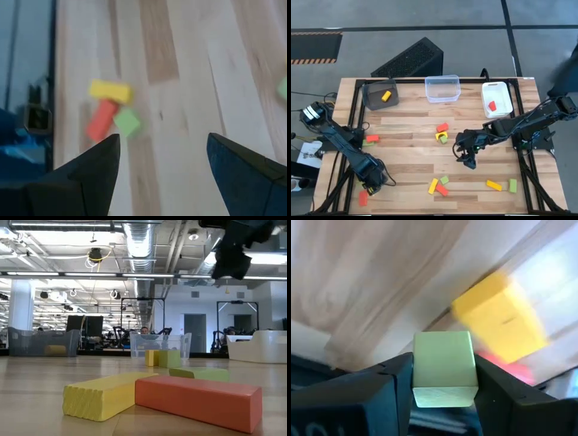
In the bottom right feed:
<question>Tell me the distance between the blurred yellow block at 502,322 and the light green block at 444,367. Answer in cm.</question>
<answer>4.7</answer>
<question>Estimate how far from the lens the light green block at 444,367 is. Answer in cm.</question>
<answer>9.3</answer>
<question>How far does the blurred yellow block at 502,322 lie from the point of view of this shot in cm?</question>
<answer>11.6</answer>
